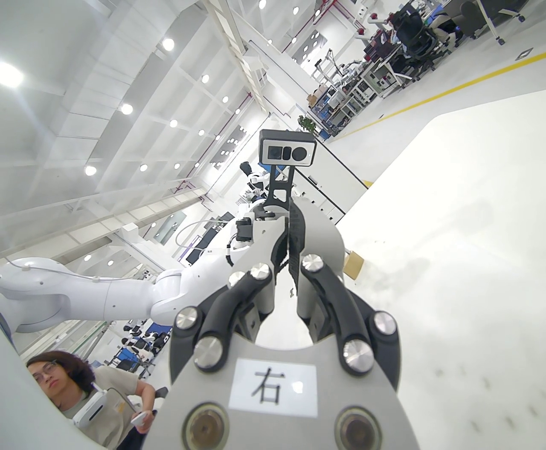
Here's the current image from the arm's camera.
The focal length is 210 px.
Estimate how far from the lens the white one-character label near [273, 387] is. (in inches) Close to 2.2 inches.
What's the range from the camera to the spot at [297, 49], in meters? It's roughly 6.100 meters from the lens.
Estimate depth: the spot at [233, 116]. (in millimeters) 6622 millimeters or so.
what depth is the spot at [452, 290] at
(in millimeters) 218 millimeters or so.
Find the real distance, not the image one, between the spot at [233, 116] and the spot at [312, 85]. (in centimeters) About 262.5 centimeters apart.
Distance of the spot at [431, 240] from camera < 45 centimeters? yep
